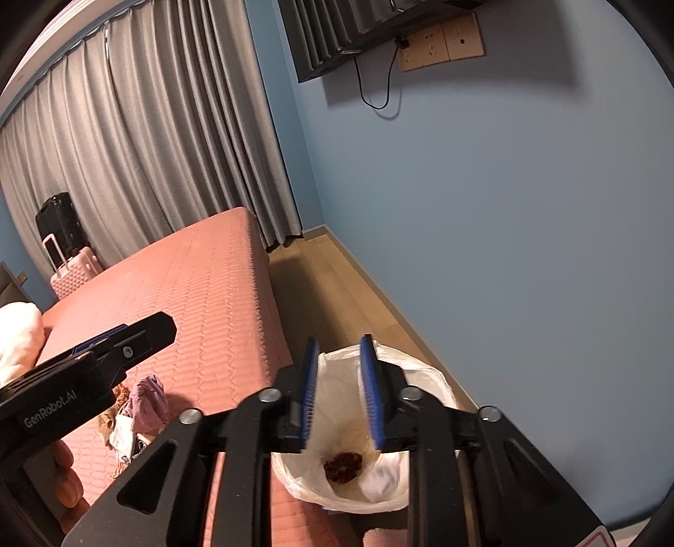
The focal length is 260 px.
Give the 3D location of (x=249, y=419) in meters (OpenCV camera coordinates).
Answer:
(-0.025, 0.040, 0.065)

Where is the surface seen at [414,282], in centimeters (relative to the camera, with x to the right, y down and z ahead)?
(26.4, 0.1, 86.9)

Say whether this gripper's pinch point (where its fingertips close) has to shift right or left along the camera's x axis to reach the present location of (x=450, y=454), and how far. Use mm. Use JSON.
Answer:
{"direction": "right", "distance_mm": 28}

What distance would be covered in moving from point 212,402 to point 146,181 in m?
1.660

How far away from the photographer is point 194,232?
106.3 cm

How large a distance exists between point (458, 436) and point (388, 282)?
1053 millimetres

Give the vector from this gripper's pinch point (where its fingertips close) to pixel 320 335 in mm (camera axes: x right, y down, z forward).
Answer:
(-75, 198, 1014)

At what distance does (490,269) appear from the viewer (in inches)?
19.35

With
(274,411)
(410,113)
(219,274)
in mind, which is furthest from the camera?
(219,274)

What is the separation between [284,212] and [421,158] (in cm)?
135.4

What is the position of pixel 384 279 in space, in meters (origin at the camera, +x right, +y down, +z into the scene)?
(0.206, -0.014, 1.136)

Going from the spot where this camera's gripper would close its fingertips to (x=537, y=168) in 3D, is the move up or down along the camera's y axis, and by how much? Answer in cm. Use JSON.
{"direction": "up", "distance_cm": 21.2}

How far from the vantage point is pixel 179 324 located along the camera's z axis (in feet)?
1.789

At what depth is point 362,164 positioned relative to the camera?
88.9cm

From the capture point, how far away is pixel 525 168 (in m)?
0.310

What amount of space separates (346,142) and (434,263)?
59.6cm

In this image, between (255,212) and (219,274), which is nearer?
(219,274)

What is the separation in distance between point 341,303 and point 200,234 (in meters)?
0.741

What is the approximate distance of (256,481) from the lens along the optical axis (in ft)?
0.152

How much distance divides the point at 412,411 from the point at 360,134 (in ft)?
2.990

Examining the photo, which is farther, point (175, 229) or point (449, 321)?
point (175, 229)

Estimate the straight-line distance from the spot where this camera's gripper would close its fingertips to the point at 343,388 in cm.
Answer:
32.5

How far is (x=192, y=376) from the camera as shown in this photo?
41.1 centimetres

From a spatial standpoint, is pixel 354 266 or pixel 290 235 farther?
pixel 290 235

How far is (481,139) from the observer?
36.9cm

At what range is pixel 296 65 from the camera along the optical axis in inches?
29.42

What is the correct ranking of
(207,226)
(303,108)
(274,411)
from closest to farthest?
(274,411)
(207,226)
(303,108)
